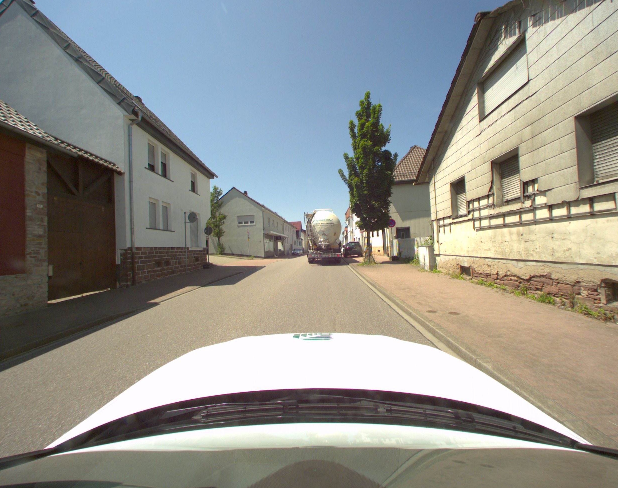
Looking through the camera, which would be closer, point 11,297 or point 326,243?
point 11,297

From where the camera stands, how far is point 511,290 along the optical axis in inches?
226

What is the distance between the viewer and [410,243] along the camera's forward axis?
46.6 ft

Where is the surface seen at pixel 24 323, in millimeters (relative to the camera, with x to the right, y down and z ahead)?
(-6195, 1698, 5317)

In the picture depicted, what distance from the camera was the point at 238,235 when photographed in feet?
106

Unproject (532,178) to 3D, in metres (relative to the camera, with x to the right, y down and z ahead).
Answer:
(4.60, -1.34, 4.97)

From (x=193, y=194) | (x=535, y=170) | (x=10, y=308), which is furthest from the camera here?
(x=193, y=194)

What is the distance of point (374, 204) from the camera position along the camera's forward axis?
1370 centimetres

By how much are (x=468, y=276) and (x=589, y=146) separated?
4.66 m

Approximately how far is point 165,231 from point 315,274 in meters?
8.10

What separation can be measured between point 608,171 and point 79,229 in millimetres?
13201

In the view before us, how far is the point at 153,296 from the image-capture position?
818 cm

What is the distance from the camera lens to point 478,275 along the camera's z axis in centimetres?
713

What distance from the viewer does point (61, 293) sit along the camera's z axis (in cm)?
753

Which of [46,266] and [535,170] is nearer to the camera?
[535,170]

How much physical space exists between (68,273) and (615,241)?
13.0 m

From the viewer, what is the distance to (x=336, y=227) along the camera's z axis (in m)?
16.3

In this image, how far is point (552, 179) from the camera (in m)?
4.50

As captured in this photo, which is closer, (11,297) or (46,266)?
(11,297)

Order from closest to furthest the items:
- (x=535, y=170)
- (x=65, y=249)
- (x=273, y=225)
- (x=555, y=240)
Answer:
(x=555, y=240) < (x=535, y=170) < (x=65, y=249) < (x=273, y=225)

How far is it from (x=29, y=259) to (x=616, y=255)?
12.2 meters

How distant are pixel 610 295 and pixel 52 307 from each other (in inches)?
484

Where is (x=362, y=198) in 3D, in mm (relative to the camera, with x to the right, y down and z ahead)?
(3047, -2550, 13827)
